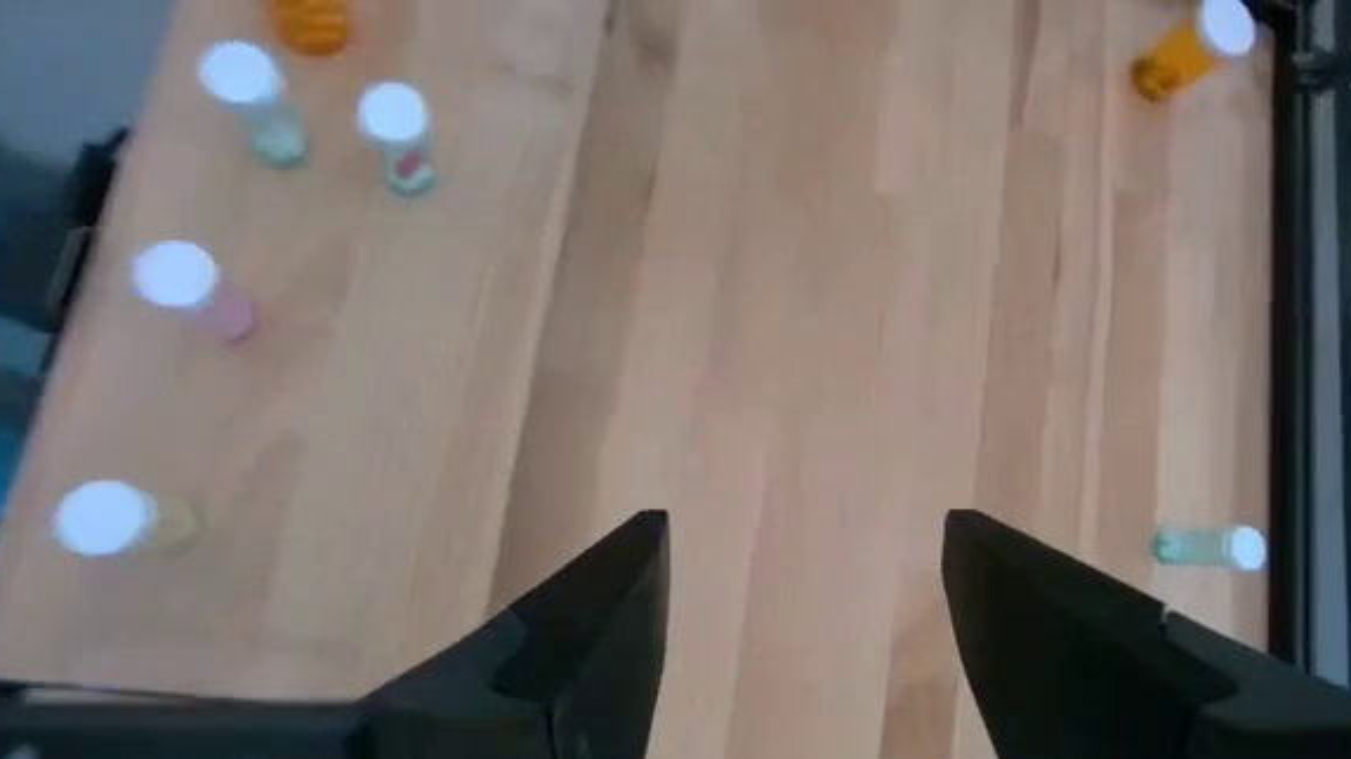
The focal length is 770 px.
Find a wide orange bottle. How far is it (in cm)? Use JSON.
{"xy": [317, 38], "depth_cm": 36.4}
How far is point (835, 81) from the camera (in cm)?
50.9
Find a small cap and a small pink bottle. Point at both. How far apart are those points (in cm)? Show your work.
Small cap: at (102, 519), depth ≈ 26.7 cm
Small pink bottle: at (175, 272), depth ≈ 28.6 cm
Offset across the image ≈ 9.2 cm
Depth offset = 28.6 - 26.7 = 1.9 cm
Total distance = √(offset across the image² + depth offset²) = √(9.2² + 1.9²) = 9.4 cm
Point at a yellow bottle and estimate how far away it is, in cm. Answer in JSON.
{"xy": [1208, 38], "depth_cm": 53.1}
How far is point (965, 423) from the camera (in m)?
0.493
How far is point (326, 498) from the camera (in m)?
0.344
